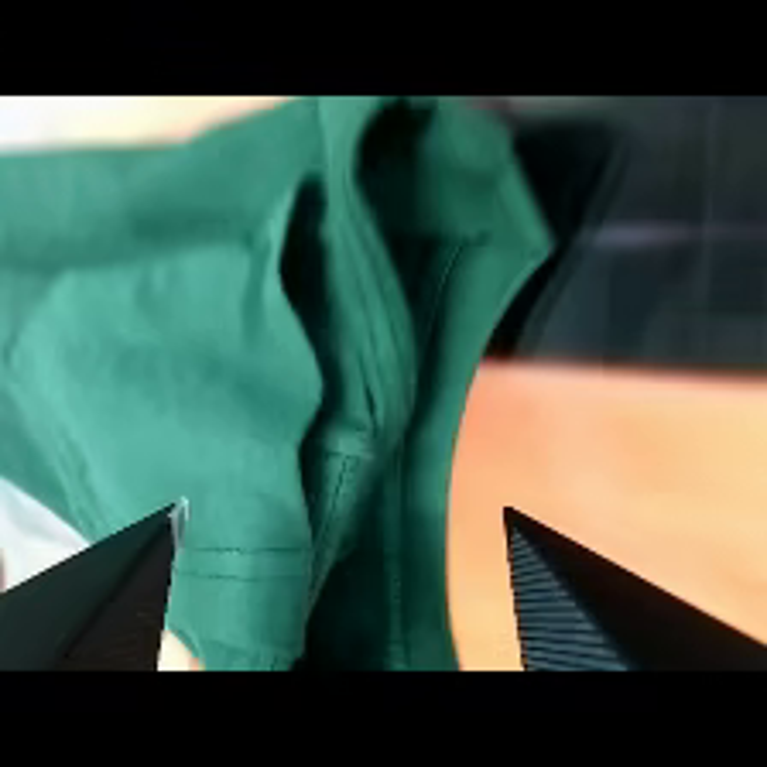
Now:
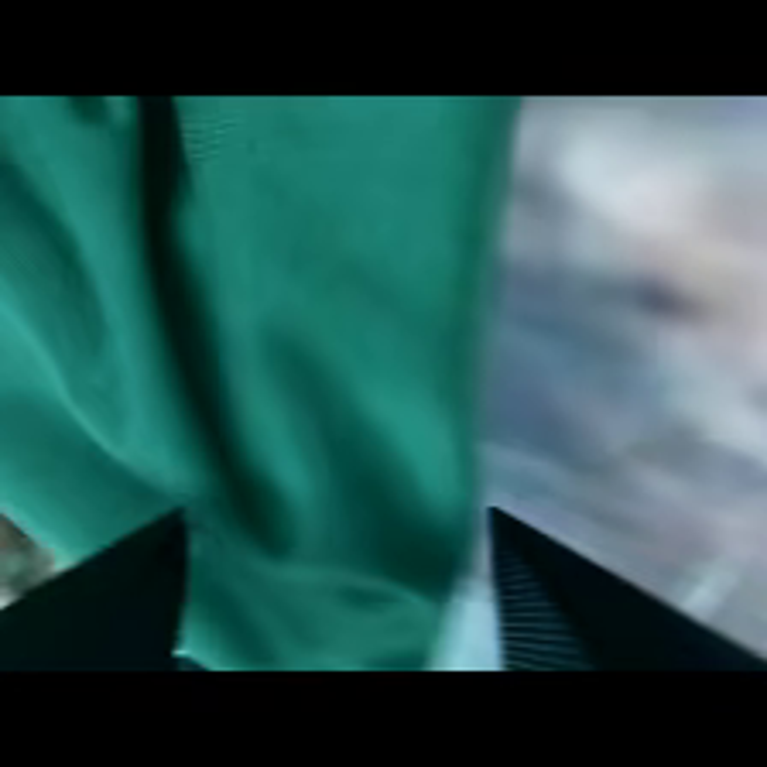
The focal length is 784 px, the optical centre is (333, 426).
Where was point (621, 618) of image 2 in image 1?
on the gripper
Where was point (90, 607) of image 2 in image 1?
on the gripper
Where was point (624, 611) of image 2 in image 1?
on the gripper
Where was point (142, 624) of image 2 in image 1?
on the gripper
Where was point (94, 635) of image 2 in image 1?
on the gripper
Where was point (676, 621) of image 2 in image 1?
on the gripper
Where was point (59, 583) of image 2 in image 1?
on the gripper
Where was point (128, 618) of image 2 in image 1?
on the gripper
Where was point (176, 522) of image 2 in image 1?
on the gripper
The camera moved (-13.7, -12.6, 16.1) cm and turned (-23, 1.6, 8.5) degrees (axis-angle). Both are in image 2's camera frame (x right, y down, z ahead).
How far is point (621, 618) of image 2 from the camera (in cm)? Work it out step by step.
Same point in image 1: it moves with the camera, so can't triangulate
Depth by eye ≈ 11.6 cm
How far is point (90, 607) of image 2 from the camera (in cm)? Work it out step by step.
Same point in image 1: it moves with the camera, so can't triangulate
Depth by eye ≈ 11.7 cm
